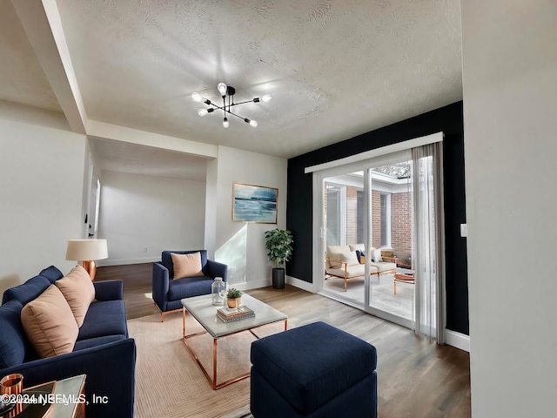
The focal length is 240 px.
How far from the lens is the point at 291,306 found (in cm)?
375

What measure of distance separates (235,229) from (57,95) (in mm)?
3020

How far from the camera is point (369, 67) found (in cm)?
213

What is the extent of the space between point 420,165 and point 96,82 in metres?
3.68

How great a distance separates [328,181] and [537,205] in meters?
3.69

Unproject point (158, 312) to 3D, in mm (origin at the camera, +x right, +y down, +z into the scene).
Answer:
(-1705, 1470, 3438)

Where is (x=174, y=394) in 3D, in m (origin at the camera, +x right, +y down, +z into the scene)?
(-0.79, 1.41, 1.84)

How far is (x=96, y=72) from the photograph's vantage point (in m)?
2.26

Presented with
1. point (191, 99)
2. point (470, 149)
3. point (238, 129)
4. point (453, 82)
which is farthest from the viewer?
point (238, 129)

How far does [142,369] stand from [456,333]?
3161mm

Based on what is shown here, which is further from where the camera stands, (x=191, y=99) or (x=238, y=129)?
(x=238, y=129)

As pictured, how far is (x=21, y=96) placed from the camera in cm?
275

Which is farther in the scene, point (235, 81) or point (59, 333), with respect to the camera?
point (235, 81)

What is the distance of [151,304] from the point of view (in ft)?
12.3

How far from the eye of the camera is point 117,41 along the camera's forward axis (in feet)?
6.14

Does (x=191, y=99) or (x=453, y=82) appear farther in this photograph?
(x=191, y=99)

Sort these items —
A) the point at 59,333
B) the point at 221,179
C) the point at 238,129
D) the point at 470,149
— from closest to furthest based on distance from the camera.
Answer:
the point at 470,149, the point at 59,333, the point at 238,129, the point at 221,179

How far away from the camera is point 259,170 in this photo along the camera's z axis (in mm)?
4922

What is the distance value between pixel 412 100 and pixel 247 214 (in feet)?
10.5

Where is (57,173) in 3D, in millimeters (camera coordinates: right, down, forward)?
(-2836, -451, 3088)

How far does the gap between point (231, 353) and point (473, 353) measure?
2067 mm

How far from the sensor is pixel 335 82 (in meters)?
2.37

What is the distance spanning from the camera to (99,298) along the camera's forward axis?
2615 millimetres
